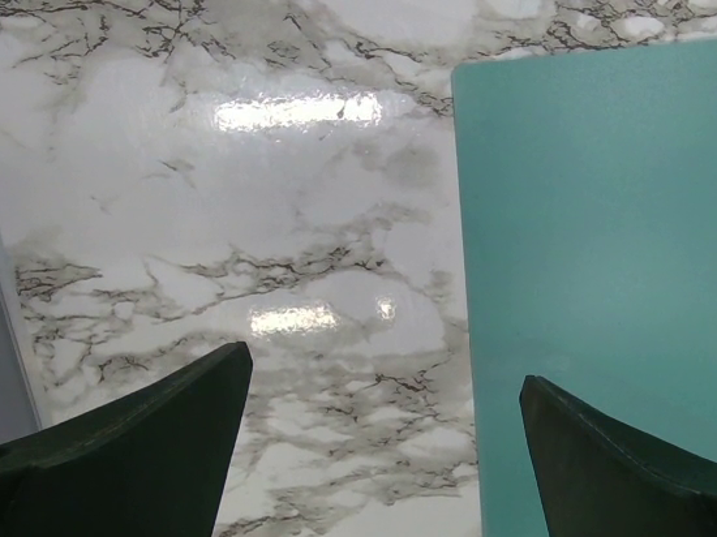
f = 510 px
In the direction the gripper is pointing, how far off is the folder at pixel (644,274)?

4.9 inches

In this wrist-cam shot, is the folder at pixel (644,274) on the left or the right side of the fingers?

Right

